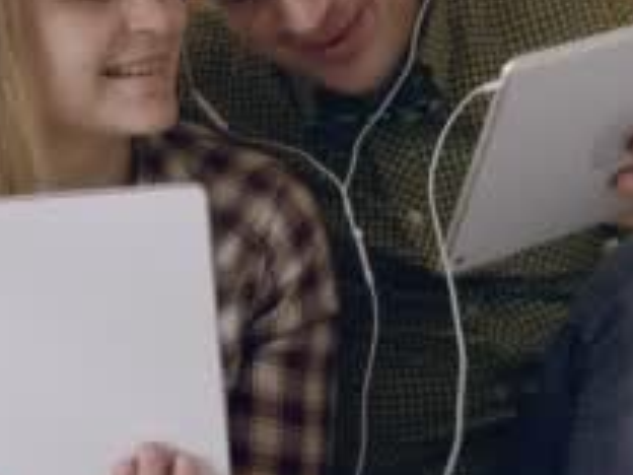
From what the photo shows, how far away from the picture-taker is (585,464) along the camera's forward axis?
2.93ft

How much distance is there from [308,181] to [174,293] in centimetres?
42

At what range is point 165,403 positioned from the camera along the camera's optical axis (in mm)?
730

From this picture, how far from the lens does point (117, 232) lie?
692 mm

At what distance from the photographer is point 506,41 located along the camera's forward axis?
1.13 m

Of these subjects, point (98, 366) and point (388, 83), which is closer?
point (98, 366)

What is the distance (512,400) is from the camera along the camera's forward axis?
1098 millimetres

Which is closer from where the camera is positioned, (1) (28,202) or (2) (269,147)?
(1) (28,202)

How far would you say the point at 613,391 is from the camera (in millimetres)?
876

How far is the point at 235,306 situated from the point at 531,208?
22 centimetres

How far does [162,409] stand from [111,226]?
95mm

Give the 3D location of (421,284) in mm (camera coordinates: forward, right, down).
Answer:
(1087, 71, 32)

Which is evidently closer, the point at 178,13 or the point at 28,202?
the point at 28,202

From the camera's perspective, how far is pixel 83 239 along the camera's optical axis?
69cm

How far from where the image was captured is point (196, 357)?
72cm

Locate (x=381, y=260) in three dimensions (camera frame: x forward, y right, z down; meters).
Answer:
(1.09, 0.04, 0.02)

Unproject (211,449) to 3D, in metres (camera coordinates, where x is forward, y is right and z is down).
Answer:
(0.75, -0.05, 0.10)

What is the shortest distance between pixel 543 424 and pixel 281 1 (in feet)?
1.05

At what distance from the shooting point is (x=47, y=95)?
3.20 feet

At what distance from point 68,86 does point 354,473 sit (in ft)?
1.10

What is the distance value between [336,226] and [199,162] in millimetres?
114
